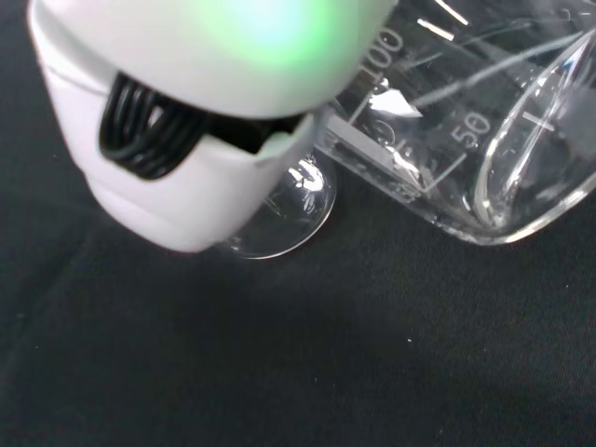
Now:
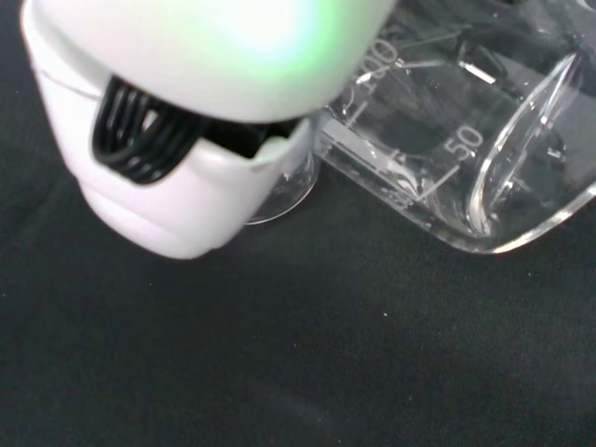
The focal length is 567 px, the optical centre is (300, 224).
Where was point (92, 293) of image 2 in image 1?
[117, 338]
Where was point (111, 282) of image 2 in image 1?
[135, 326]
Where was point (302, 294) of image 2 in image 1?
[321, 325]
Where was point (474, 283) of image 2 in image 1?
[505, 300]
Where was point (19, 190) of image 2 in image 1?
[53, 245]
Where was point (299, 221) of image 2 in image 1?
[316, 250]
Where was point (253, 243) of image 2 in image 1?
[271, 276]
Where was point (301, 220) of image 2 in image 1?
[318, 249]
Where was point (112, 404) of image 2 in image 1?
out of view
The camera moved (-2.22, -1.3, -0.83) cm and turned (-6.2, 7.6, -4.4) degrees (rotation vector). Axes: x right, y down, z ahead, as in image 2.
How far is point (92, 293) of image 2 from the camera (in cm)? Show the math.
Match in image 1: (117, 338)
Lens distortion: small
With the camera's turn undone = (117, 338) rotated by (6.2, -7.6, 4.4) degrees = (27, 262)
Parallax in x = 27 - 92 = -65 px
Pixels from centre = 27 - 300 = -273 px
Depth = (focal length * move right - pixels from centre * move ahead) / parallax = (567 * (-2.22) - (-273) * (-0.83)) / (-65) = (-1258.74 - 226.59) / (-65) = -1485.33 / (-65) = 22.9 cm
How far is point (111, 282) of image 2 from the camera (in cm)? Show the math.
Match in image 1: (135, 326)
Lens distortion: small
With the camera's turn undone = (135, 326) rotated by (6.2, -7.6, 4.4) degrees = (47, 251)
Parallax in x = 47 - 111 = -64 px
Pixels from centre = 47 - 300 = -253 px
Depth = (focal length * move right - pixels from centre * move ahead) / parallax = (567 * (-2.22) - (-253) * (-0.83)) / (-64) = (-1258.74 - 209.99) / (-64) = -1468.73 / (-64) = 22.9 cm
